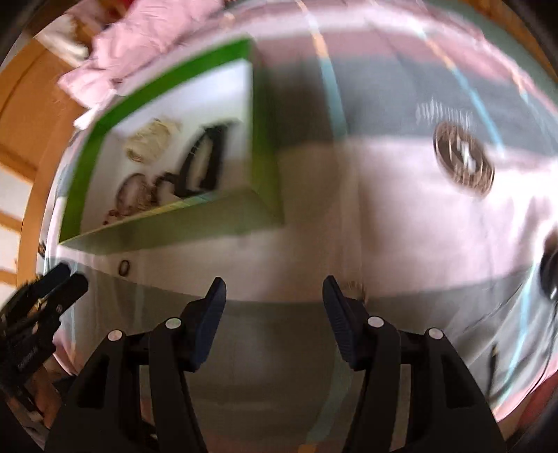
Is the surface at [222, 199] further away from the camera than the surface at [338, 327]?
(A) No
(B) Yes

(B)

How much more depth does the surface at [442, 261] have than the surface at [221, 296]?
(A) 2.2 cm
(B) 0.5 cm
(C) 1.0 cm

(A)

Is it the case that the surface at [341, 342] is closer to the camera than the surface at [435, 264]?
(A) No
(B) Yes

(B)

